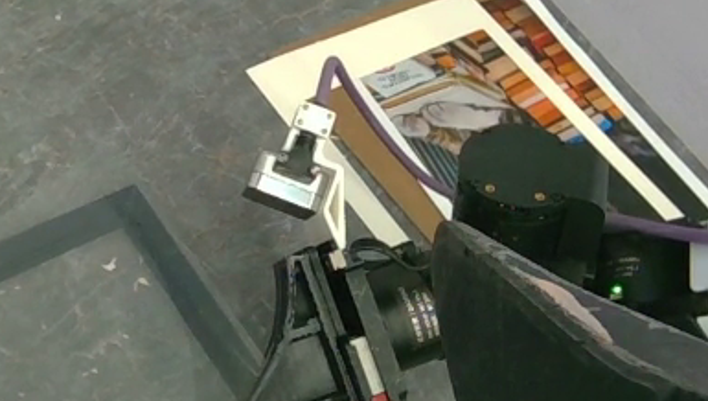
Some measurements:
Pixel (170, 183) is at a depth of 59 cm.
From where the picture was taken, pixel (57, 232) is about 51 cm away.
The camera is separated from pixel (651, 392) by 8 cm.
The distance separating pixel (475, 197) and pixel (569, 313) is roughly 28 cm.
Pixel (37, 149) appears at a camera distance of 55 cm.
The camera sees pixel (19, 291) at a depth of 49 cm.
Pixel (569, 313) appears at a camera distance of 11 cm.
